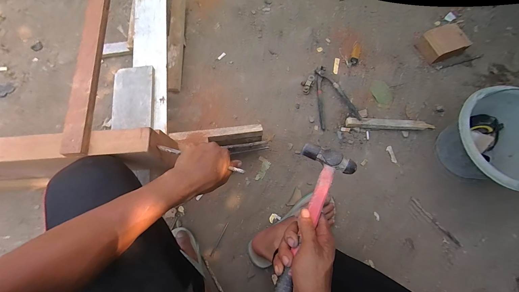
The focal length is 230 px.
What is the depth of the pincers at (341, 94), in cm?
74.8
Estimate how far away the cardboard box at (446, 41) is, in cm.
78.5
